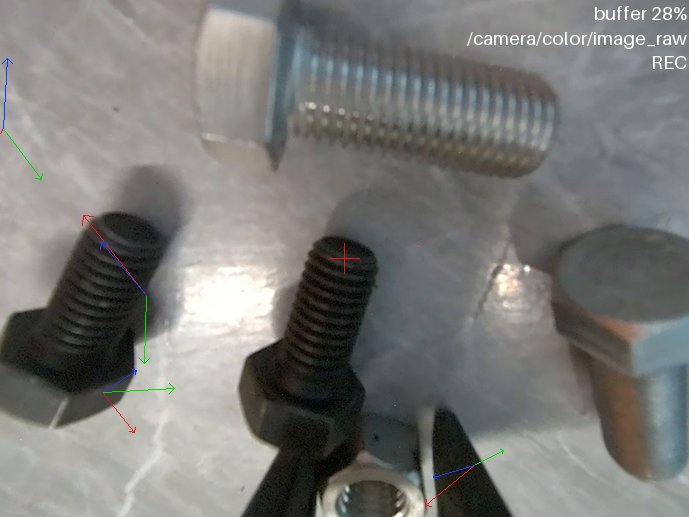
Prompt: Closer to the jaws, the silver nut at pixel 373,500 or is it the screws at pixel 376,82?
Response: the silver nut

